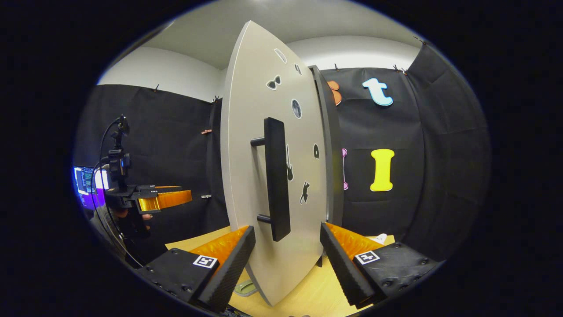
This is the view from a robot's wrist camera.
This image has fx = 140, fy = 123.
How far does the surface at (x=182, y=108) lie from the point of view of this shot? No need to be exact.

45 inches

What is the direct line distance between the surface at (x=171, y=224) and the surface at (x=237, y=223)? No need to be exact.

60 inches

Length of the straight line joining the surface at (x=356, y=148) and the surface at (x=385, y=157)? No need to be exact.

9 inches

